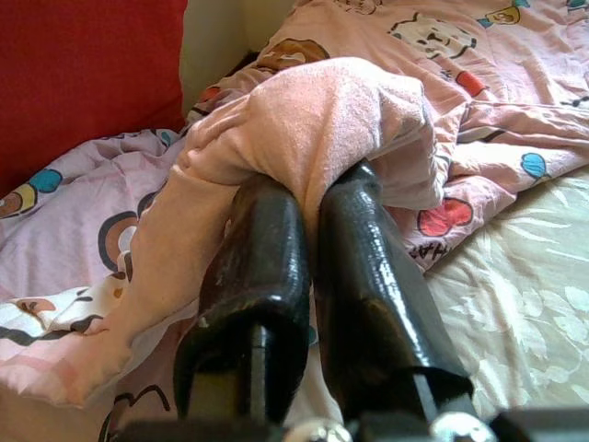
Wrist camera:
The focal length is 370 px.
Between pixel x=38, y=203 and pixel x=411, y=22, the one closer to the camera is pixel x=38, y=203.
From the camera's viewpoint, the closer of pixel x=550, y=185 and pixel x=569, y=278 is pixel x=569, y=278.
Relative to the camera, pixel x=575, y=313 sits at a depth of 40.4 centimeters.
Along the camera's viewing axis, pixel x=467, y=284 is 43.0 centimeters out.
By my estimate, pixel x=78, y=235 is 42.2 centimeters from the camera.
Straight-line distance, pixel x=569, y=278 to pixel x=78, y=235: 58.0 centimeters.
